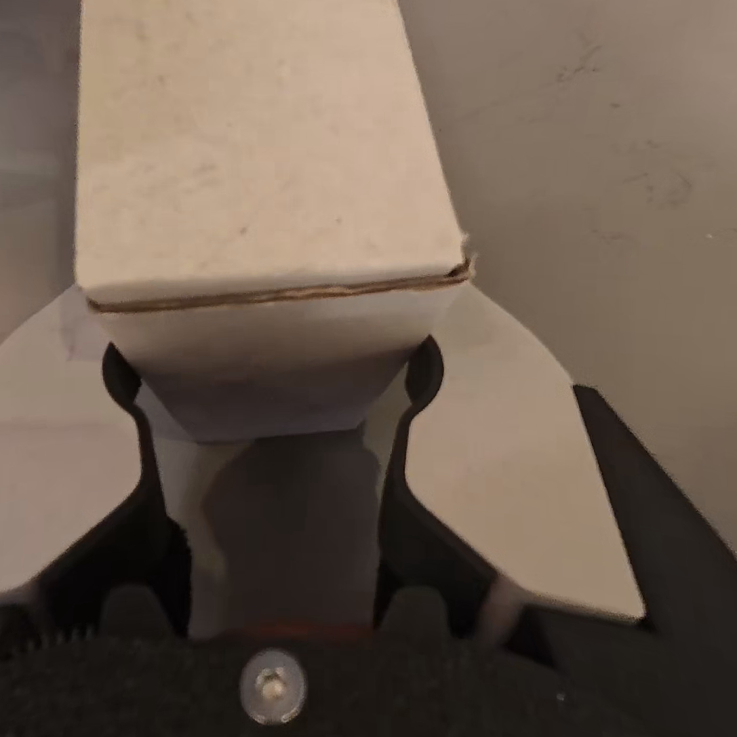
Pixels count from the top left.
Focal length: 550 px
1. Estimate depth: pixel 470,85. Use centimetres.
22 cm
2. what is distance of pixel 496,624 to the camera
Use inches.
3 in
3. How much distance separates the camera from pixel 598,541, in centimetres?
7 cm
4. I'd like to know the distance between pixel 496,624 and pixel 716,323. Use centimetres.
17 cm
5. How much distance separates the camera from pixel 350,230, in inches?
3 in
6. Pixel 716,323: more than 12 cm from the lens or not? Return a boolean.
true
